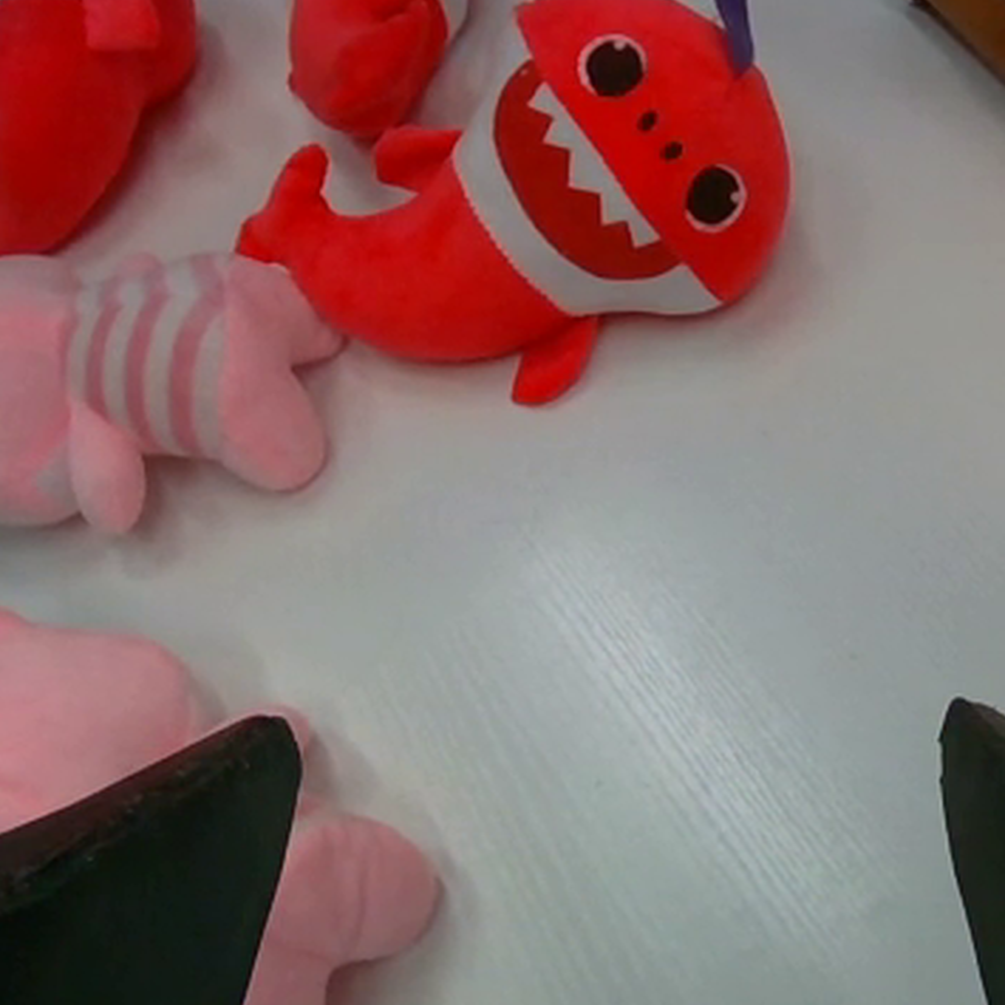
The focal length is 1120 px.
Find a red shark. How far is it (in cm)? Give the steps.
Pixel: (621, 179)
Edges: (327, 316), (766, 79)
Apparent size = √((766 - 327)² + (316 - 79)²) = 499 px
Physical size ≈ 19.3 cm
Depth = focal length · physical size / apparent size = 1120 · 19.3 / 499 = 43.3 cm
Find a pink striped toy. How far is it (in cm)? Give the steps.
Pixel: (15, 386)
Edges: (73, 269), (76, 512)
Apparent size = √((76 - 73)² + (512 - 269)²) = 243 px
Physical size ≈ 9.6 cm
Depth = focal length · physical size / apparent size = 1120 · 9.6 / 243 = 44.2 cm
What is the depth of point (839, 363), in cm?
43.1
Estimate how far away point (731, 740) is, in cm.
36.9
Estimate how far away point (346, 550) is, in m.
0.43
